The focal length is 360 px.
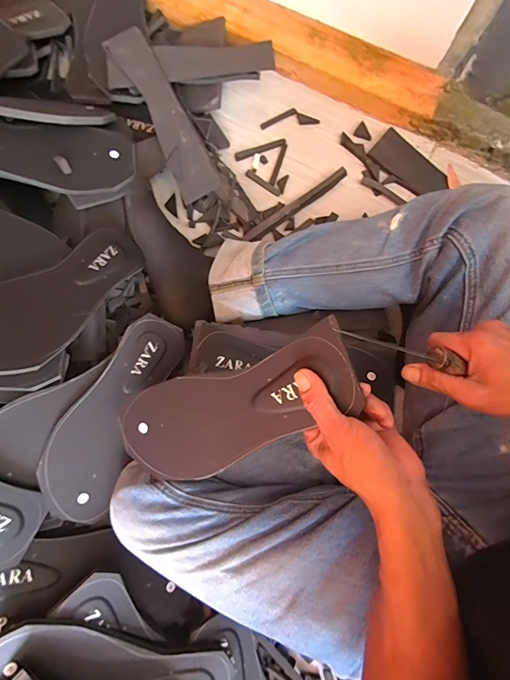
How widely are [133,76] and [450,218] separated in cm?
48.8

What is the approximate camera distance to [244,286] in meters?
0.469

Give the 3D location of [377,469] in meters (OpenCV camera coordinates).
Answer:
(0.090, 0.096, 0.268)

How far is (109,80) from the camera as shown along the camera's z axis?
54.4cm

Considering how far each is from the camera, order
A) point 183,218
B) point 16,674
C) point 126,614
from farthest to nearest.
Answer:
point 183,218, point 126,614, point 16,674

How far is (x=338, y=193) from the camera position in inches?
22.99

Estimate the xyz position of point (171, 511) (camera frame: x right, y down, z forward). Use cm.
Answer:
(-8.4, 17.2, 36.5)

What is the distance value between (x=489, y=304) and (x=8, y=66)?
699 millimetres

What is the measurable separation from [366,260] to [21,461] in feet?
1.505

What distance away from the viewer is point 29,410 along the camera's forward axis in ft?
1.364

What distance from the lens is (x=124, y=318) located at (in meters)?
0.506

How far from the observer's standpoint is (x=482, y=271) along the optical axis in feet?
1.267

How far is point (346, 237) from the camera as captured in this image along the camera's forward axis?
451 millimetres

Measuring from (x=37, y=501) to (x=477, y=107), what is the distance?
81.0 centimetres

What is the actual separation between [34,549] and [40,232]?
378 mm

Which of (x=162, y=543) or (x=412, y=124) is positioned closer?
(x=162, y=543)

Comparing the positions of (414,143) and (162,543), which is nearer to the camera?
(162,543)

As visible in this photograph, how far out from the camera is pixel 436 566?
26.3 centimetres

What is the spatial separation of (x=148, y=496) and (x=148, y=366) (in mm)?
160

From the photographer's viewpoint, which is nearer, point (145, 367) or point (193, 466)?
point (193, 466)

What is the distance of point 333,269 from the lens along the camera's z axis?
0.444 metres

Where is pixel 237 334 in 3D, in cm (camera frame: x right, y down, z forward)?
(-2.3, -0.7, 46.9)

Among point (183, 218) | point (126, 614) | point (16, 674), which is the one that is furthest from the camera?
point (183, 218)
